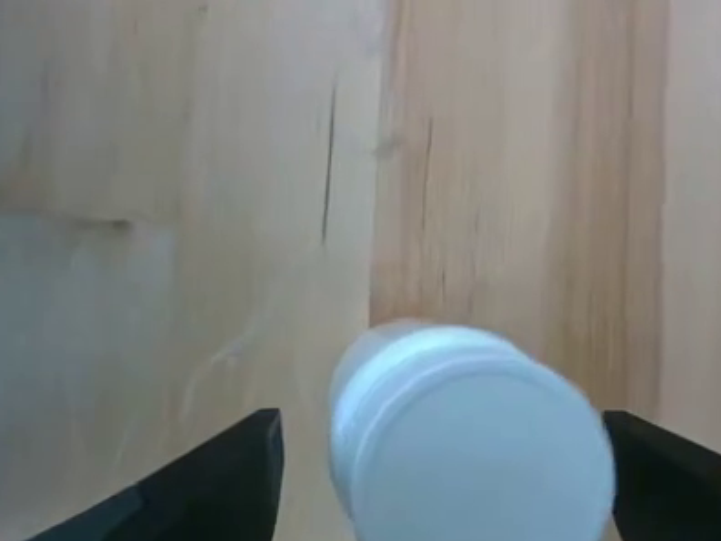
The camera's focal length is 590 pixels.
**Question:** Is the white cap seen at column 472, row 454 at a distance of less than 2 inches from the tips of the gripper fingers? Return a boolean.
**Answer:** true

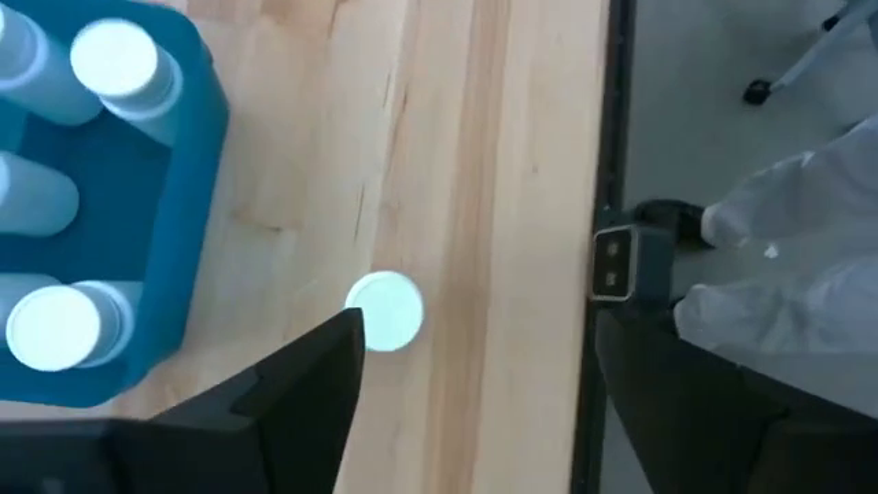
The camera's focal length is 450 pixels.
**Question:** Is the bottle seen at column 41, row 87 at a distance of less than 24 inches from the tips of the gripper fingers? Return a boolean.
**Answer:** true

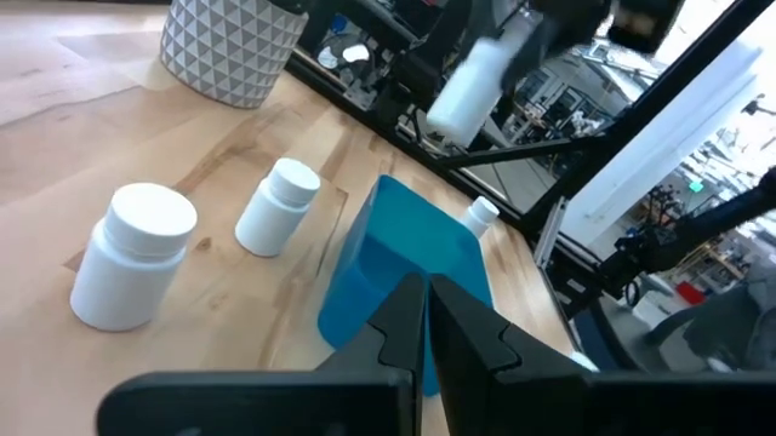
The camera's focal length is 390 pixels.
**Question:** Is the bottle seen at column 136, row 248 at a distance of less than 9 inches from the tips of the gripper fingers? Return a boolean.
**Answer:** true

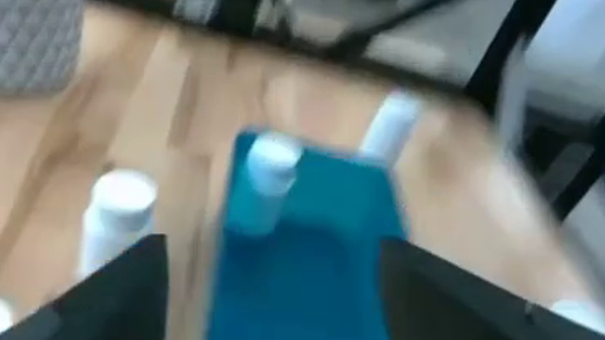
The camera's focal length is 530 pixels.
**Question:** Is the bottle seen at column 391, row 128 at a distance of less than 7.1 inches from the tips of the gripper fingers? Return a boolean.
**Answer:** false

